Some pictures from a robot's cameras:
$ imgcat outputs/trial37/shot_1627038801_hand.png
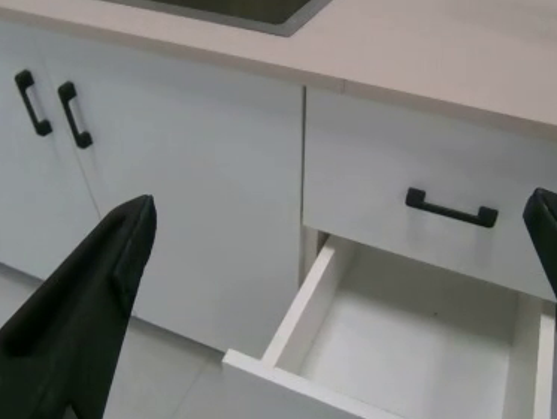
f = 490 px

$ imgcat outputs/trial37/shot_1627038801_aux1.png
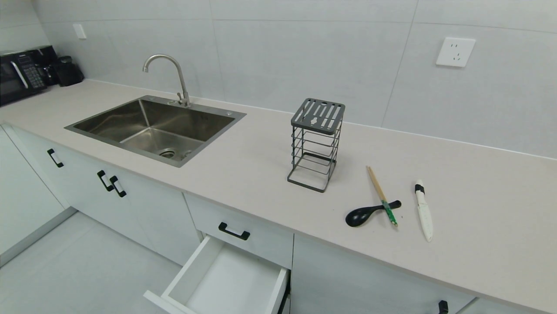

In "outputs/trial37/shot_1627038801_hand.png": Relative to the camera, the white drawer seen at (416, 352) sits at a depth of 0.697 m.
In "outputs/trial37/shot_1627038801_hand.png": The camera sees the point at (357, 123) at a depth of 0.528 m.
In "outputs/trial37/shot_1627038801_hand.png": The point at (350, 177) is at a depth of 0.576 m.
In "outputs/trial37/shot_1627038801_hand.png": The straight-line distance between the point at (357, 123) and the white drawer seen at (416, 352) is 0.366 m.
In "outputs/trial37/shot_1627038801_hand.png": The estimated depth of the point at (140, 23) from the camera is 0.596 m.
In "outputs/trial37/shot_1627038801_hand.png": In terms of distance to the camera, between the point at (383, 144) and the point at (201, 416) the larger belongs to the point at (201, 416).
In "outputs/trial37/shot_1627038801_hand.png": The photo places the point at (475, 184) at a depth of 0.513 m.
